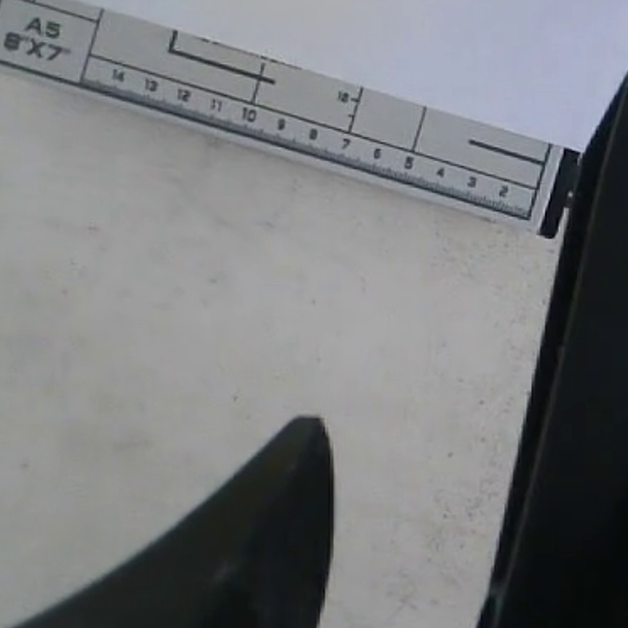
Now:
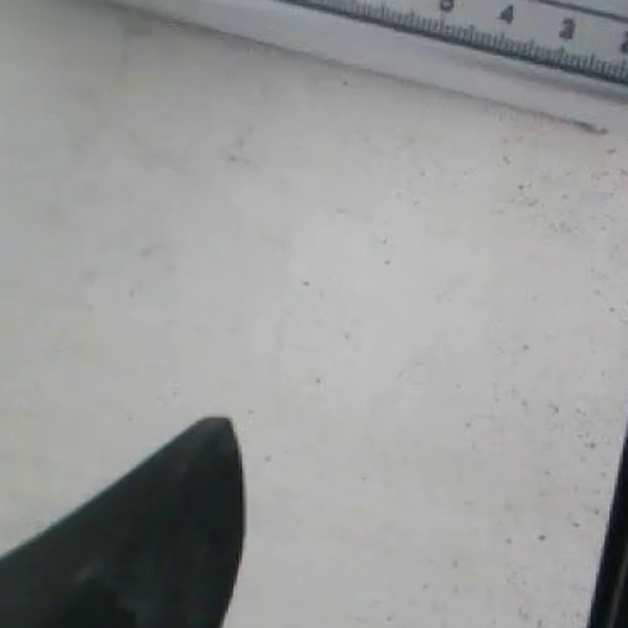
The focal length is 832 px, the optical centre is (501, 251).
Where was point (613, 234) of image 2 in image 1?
[498, 280]
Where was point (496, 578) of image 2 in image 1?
[422, 478]
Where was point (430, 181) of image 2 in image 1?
[391, 244]
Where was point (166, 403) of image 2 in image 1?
[224, 372]
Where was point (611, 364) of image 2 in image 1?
[494, 356]
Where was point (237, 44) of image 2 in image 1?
[276, 156]
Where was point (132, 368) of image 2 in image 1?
[203, 350]
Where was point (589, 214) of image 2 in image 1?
[485, 267]
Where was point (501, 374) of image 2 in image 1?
[430, 360]
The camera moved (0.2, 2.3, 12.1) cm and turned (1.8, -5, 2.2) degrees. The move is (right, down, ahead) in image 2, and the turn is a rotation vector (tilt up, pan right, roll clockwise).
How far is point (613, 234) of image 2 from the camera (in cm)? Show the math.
In image 1: (498, 280)
Lens distortion: small
Corrected for the turn = (498, 280) rotated by (-1.8, 5, -2.2) degrees = (572, 305)
Disparity in y = 305 − 234 = 71 px
Pixels from centre = 305 − 251 = 54 px
Depth = (focal length × move down − pixels from centre × move ahead) / disparity = (832 × 2.3 − 54 × 12.1) / 71 = (1913.6 − 653.4) / 71 = 1260.2 / 71 = 17.7 cm
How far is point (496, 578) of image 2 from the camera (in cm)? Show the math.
In image 1: (422, 478)
Lens distortion: small
Corrected for the turn = (422, 478) rotated by (-1.8, 5, -2.2) degrees = (504, 507)
Disparity in y = 507 − 578 = -71 px
Pixels from centre = 507 − 251 = 256 px
Depth = (focal length × move down − pixels from centre × move ahead) / disparity = (832 × 2.3 − 256 × 12.1) / (-71) = (1913.6 − 3097.6) / (-71) = -1184 / (-71) = 16.7 cm
